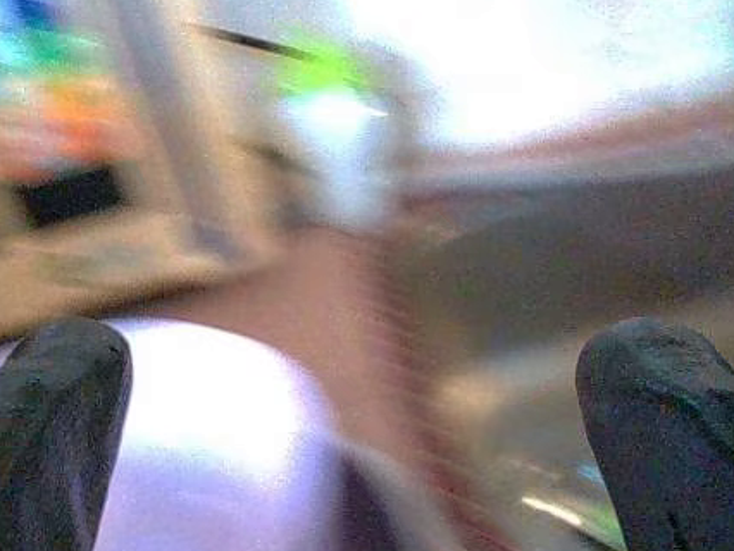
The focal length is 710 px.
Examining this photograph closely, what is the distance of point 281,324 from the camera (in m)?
0.35

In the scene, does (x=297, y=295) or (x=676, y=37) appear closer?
(x=297, y=295)

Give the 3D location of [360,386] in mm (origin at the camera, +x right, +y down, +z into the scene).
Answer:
(-2, 47, 291)

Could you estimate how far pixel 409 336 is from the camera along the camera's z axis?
32.4cm

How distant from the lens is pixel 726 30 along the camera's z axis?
0.52 m

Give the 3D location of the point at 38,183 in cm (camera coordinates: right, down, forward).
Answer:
(-15.9, -4.5, 32.6)

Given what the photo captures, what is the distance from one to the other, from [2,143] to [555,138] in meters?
0.36

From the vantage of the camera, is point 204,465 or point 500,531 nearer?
point 204,465

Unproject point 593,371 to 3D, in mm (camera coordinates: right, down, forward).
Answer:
(31, 13, 97)

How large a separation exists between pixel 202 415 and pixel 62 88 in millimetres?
194

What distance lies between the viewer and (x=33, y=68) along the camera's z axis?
1.006 ft

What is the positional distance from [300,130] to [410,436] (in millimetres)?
212

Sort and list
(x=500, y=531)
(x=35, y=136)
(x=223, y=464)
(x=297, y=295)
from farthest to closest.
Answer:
(x=297, y=295)
(x=35, y=136)
(x=500, y=531)
(x=223, y=464)

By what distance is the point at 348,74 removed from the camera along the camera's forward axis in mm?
398

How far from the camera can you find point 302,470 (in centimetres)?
16.7

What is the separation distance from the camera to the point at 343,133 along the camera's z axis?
39.8cm

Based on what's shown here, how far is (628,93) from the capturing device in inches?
20.66

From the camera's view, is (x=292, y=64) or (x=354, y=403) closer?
(x=354, y=403)

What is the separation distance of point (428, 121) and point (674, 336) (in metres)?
0.43

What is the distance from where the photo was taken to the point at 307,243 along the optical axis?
43.2 cm

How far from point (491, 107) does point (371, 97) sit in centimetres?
14.0

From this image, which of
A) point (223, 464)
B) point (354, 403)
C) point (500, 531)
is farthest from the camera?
point (354, 403)
